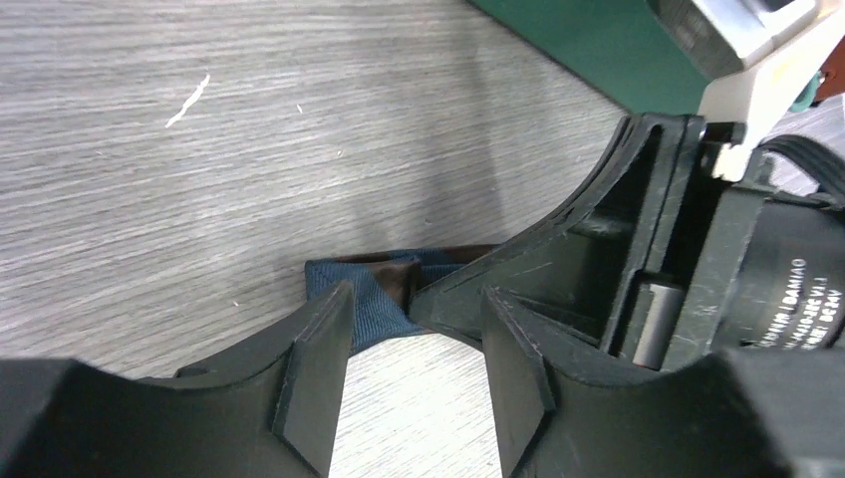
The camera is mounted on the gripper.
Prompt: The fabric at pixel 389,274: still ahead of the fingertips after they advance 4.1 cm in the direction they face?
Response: No.

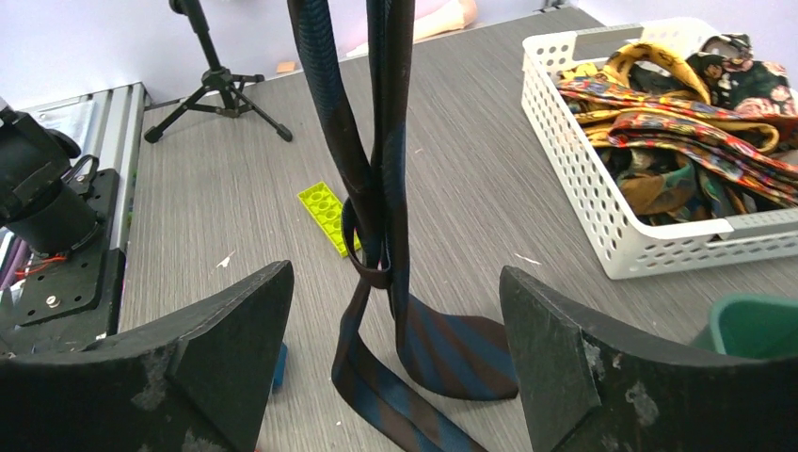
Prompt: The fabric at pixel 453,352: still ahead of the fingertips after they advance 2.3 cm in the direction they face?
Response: Yes.

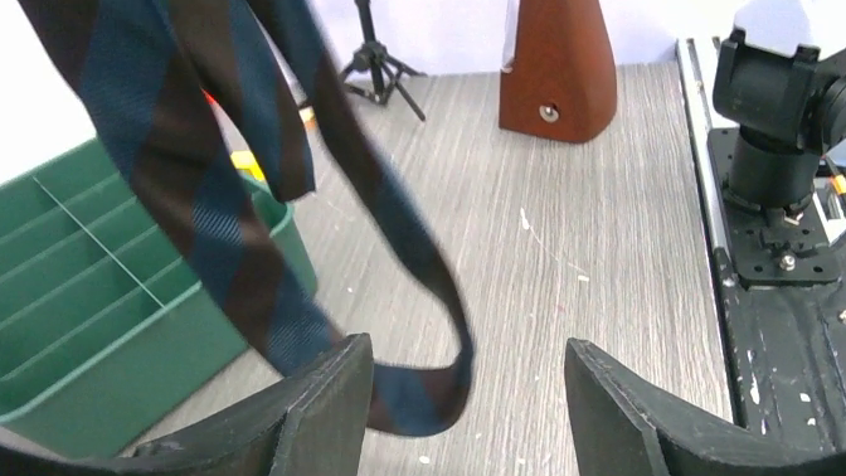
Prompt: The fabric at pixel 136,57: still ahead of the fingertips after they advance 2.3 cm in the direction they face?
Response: Yes.

